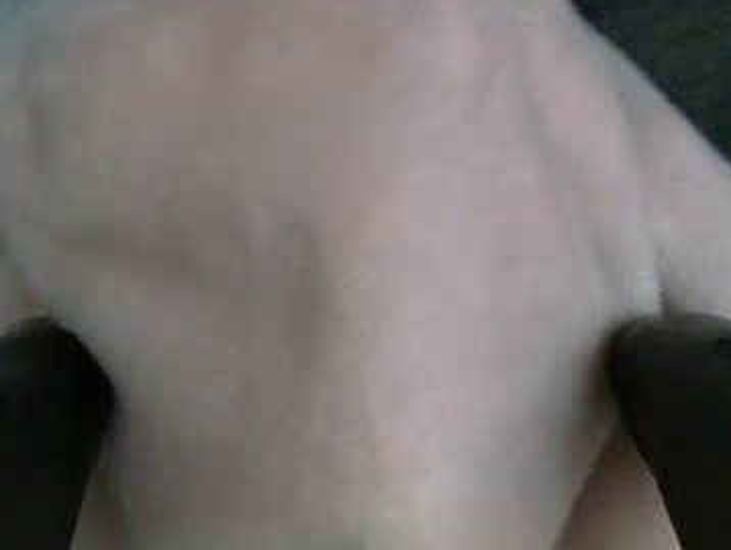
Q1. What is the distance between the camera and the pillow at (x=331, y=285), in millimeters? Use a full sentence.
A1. Looking through the camera, the pillow at (x=331, y=285) is about 74 mm away.

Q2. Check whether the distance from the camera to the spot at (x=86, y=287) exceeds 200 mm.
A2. no

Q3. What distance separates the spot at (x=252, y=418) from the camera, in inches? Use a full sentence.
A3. Looking through the camera, the spot at (x=252, y=418) is about 3.1 in away.

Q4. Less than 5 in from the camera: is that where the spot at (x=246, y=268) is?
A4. yes

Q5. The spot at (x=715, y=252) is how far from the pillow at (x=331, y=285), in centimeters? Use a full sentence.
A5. Taking depth into account, the pillow at (x=331, y=285) and the spot at (x=715, y=252) are 6.1 cm apart.

